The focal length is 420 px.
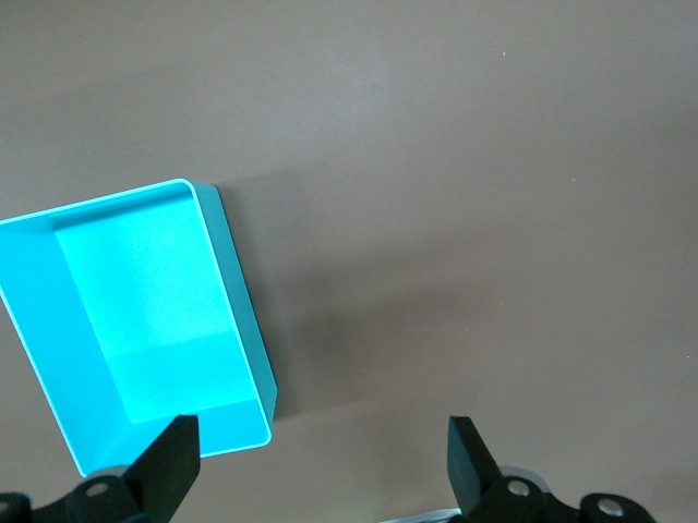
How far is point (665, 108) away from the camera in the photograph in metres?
0.506

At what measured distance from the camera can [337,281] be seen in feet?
1.823

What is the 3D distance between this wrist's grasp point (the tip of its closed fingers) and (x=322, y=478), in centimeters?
53.0

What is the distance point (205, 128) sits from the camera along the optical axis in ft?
1.670

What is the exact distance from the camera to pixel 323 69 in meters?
0.494

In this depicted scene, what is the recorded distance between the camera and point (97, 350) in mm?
565

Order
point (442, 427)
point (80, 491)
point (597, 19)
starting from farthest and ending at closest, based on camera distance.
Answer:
point (442, 427)
point (597, 19)
point (80, 491)

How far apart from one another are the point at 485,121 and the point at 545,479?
52.8 centimetres

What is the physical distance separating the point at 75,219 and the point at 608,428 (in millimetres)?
785

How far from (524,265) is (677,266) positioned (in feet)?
0.672

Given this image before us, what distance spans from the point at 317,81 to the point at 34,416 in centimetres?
60.9

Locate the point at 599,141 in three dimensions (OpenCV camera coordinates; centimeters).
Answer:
(30.3, -15.4, 51.4)

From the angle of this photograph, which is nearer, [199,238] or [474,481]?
[474,481]

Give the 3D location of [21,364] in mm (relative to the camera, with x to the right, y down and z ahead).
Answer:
(-460, 137, 582)

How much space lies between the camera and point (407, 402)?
1.961 ft

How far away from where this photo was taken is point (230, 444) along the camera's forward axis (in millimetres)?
509

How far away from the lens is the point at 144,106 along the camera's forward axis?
0.503m

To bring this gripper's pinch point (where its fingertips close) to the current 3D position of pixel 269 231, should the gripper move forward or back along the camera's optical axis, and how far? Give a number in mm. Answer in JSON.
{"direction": "forward", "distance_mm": 375}

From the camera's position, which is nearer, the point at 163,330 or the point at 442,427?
the point at 163,330

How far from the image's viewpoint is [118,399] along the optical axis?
0.582 meters

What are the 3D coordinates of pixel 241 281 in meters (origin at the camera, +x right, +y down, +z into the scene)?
(-0.141, 0.020, 0.537)

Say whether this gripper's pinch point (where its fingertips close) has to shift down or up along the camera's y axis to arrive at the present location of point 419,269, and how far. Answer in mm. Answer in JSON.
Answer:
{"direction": "up", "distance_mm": 58}

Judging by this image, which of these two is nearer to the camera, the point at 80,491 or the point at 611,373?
the point at 80,491

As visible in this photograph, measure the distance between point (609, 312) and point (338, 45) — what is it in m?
0.490

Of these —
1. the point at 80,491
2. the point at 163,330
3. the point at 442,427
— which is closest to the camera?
the point at 80,491

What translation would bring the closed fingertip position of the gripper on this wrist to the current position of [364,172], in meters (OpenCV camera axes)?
(0.026, -0.178, 0.358)

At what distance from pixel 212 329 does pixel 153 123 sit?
270mm
